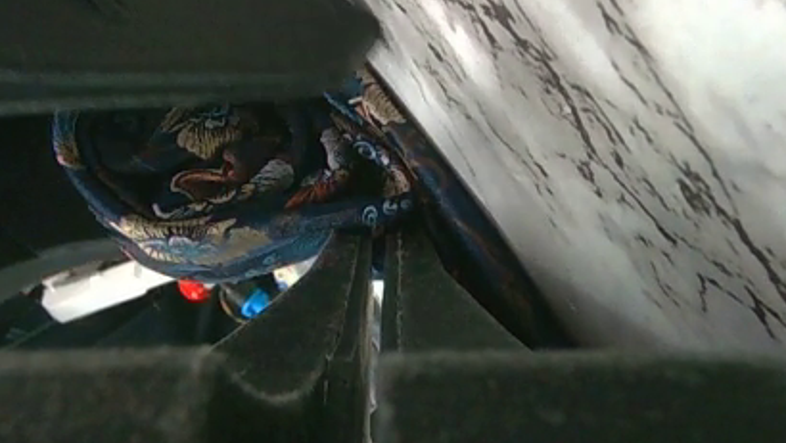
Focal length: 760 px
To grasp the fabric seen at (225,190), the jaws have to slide left.
